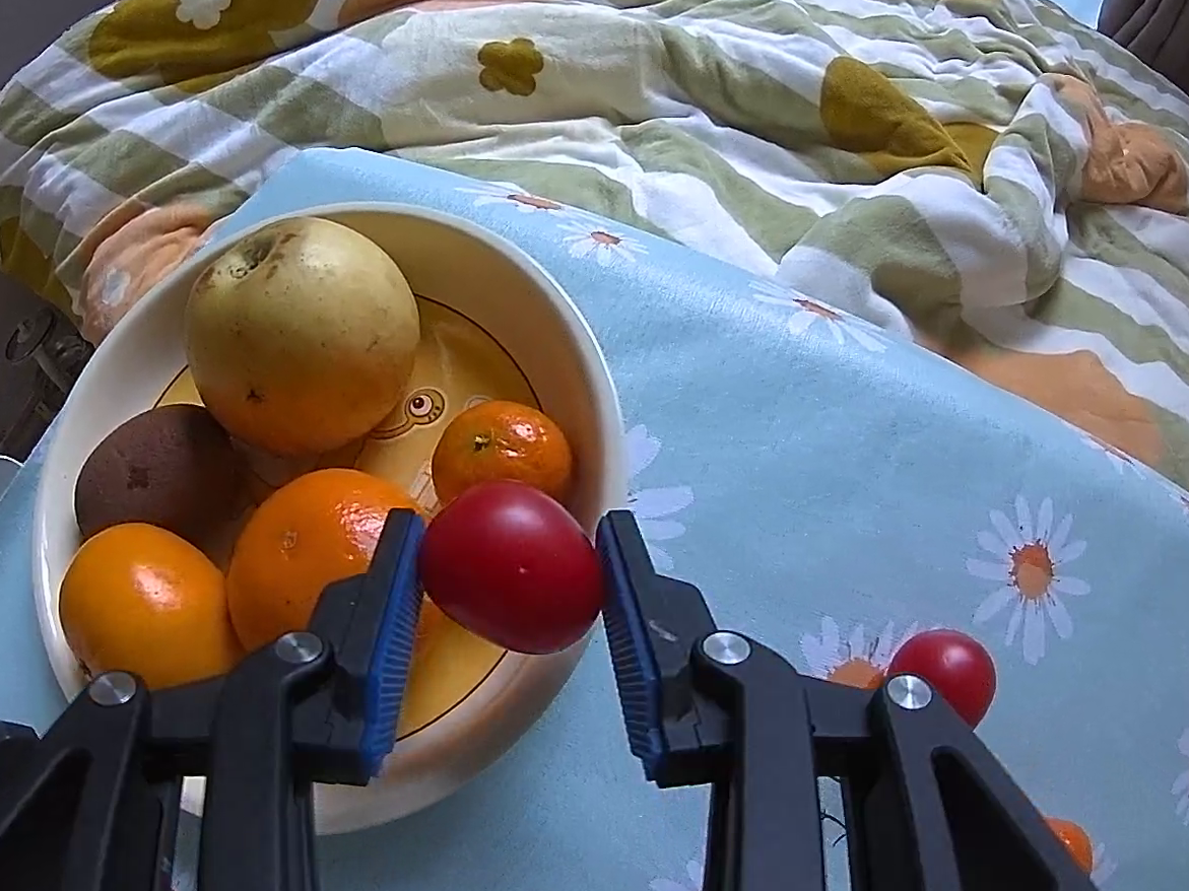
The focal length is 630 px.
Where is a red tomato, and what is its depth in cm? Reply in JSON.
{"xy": [513, 578], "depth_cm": 10.1}
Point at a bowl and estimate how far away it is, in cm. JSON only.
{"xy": [586, 382], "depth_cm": 16.2}
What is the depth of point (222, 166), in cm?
59.4
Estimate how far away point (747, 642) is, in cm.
7.7
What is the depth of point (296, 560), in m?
0.13
